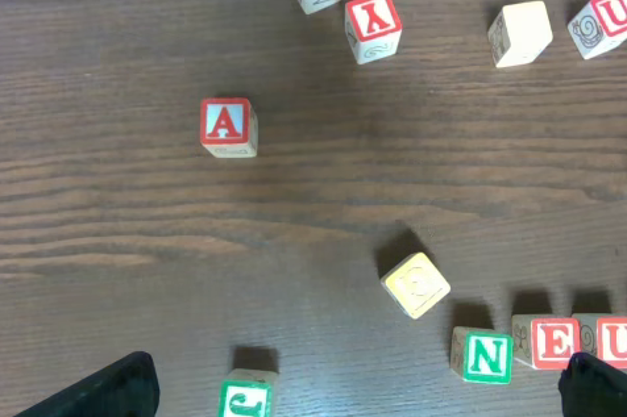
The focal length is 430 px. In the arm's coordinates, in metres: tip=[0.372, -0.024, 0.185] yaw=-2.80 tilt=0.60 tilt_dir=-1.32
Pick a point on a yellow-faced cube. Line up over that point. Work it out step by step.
Yellow-faced cube: pixel (415, 284)
Spot straight below the gripper: (336, 318)
Gap right in the image: about 0.047 m
Gap up in the image: about 0.022 m
Image right, in the arm's axes = (cos(yaw), sin(yaw)) = (cos(-2.80), sin(-2.80)) = (-0.942, -0.335)
Image up, in the arm's axes = (-sin(yaw), cos(yaw)) = (0.335, -0.942)
Move = gap right * image right + gap up * image up = 0.047 * (-0.942, -0.335) + 0.022 * (0.335, -0.942) = (-0.037, -0.036) m
Target = tip + move = (0.372, -0.024) + (-0.037, -0.036) = (0.335, -0.060) m
Distance to move = sqrt((-0.037)^2 + (-0.036)^2) = 0.052 m
Already lined up (within 0.02 m)? 0.052 >= 0.02, so no
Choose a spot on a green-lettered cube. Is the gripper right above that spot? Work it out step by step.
Green-lettered cube: pixel (482, 349)
Spot straight below the gripper: (336, 318)
Gap right in the image: about 0.088 m
Gap up in the image: about -0.015 m
Image right, in the arm's axes = (cos(yaw), sin(yaw)) = (cos(-2.80), sin(-2.80)) = (-0.942, -0.335)
Image up, in the arm's axes = (-sin(yaw), cos(yaw)) = (0.335, -0.942)
Move = gap right * image right + gap up * image up = 0.088 * (-0.942, -0.335) + (-0.015) * (0.335, -0.942) = (-0.088, -0.015) m
Target = tip + move = (0.372, -0.024) + (-0.088, -0.015) = (0.284, -0.039) m
Distance to move = sqrt((-0.088)^2 + (-0.015)^2) = 0.089 m
Lined up (within 0.02 m)? 0.089 >= 0.02, so no
